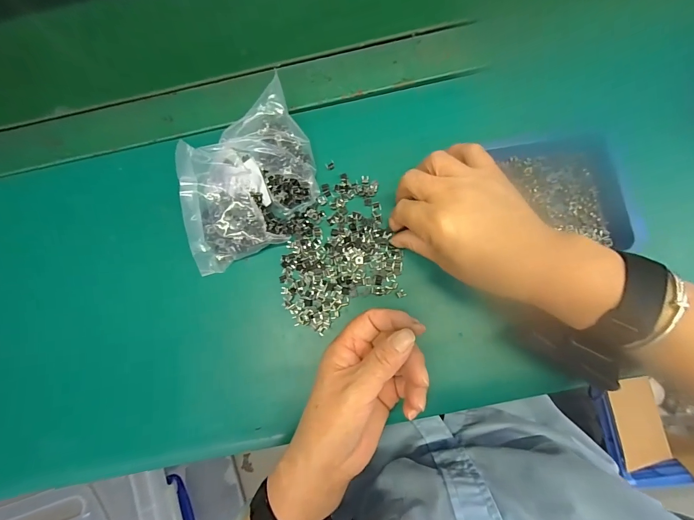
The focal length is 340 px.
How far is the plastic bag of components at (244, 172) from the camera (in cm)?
29.2
